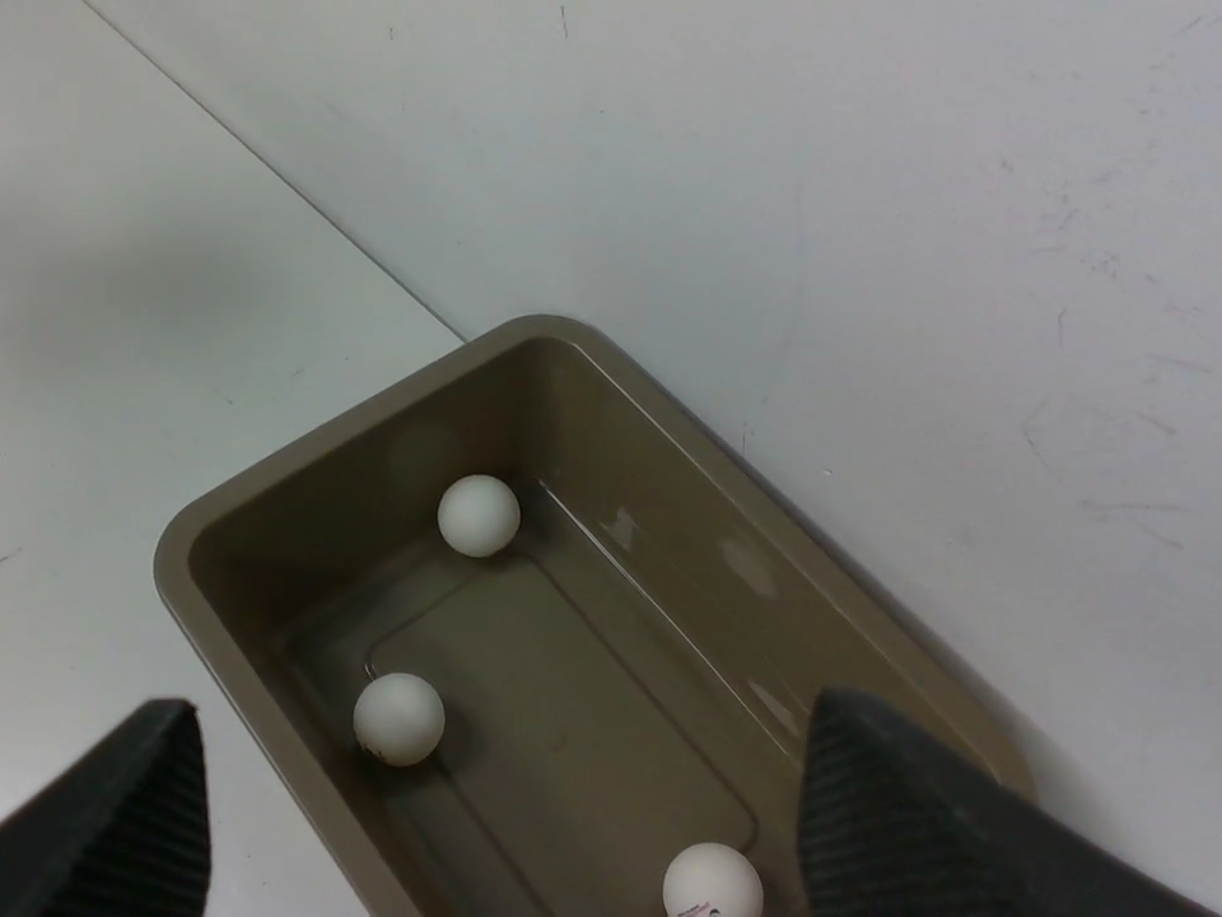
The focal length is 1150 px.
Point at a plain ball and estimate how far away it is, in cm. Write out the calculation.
Location: (476, 517)
Edge pixels: (449, 545), (507, 486)
Size in the image = sqrt((507 - 449)^2 + (545 - 486)^2) = 83 px
True size: about 4.0 cm
Distance from the camera = focal length * true size / size in the image = 1150 * 4.0 / 83 = 55.4 cm
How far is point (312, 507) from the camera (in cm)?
51.9
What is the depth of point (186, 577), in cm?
47.2
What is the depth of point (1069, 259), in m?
0.333
